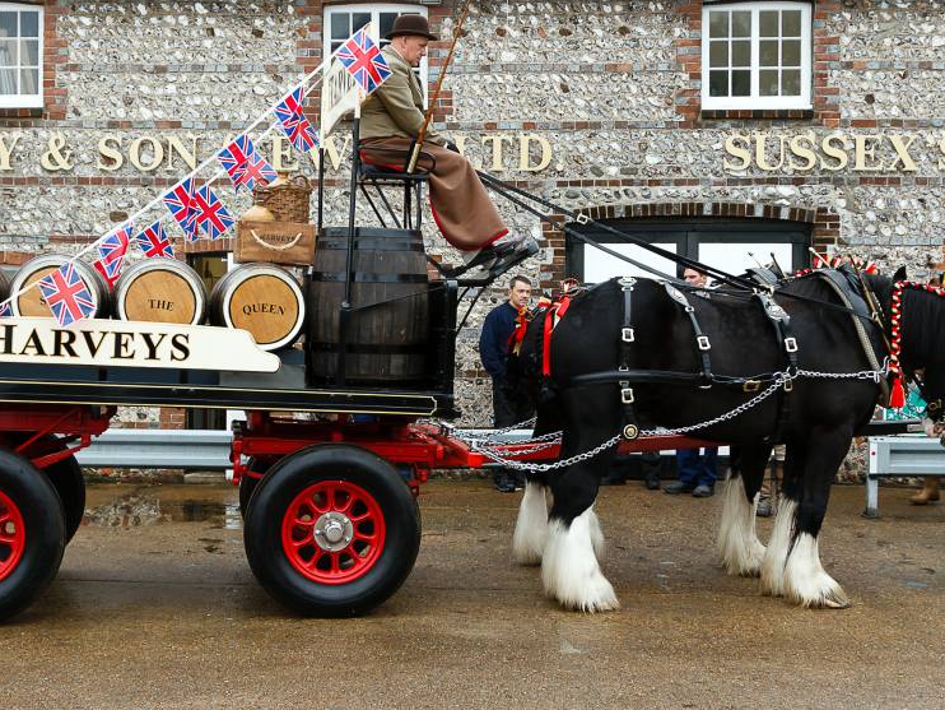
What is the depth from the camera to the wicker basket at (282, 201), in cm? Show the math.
Edge pixels: (253, 198), (310, 198)
Actual span across the view ≈ 30.7 cm
Span in the image = 310 - 253 = 57 px
Focal length ≈ 1250 px
Depth = focal length * actual span / span in the image = 1250 * 30.7 / 57 = 673.2 cm
